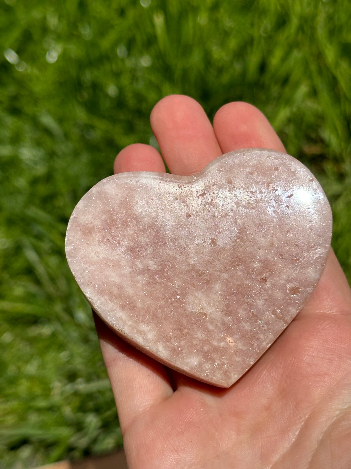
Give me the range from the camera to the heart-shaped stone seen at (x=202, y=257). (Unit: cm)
roughly 19 cm
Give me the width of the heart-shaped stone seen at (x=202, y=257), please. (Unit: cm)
roughly 7 cm
